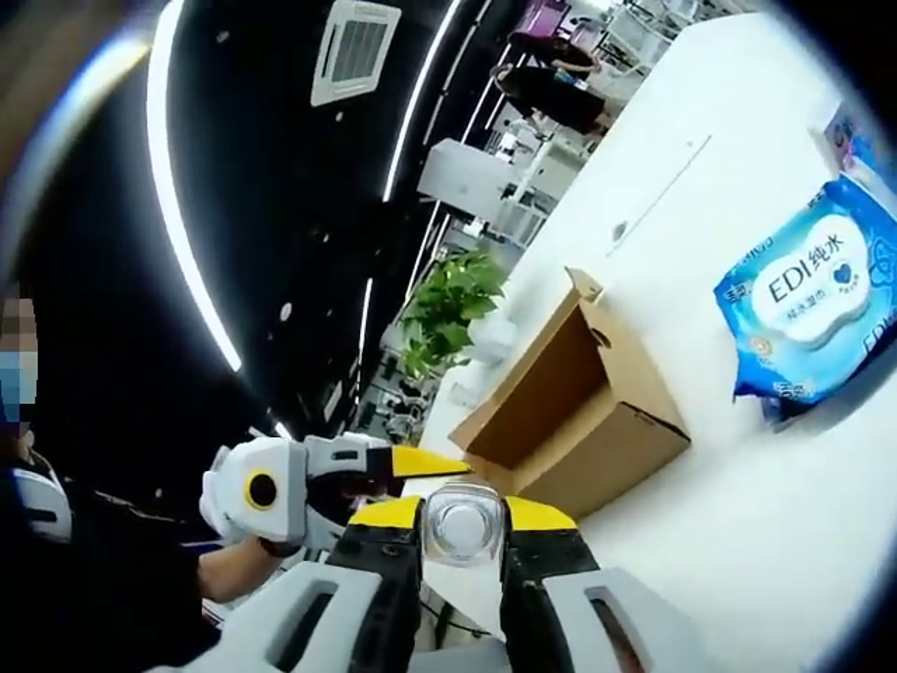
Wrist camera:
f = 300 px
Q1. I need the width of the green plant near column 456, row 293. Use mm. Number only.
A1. 151

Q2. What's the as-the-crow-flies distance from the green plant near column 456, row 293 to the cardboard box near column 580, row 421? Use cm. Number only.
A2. 47.2

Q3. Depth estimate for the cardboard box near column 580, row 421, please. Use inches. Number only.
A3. 13.5

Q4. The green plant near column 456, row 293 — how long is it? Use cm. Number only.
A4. 38.3

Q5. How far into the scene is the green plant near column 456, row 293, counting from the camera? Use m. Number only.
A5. 0.716

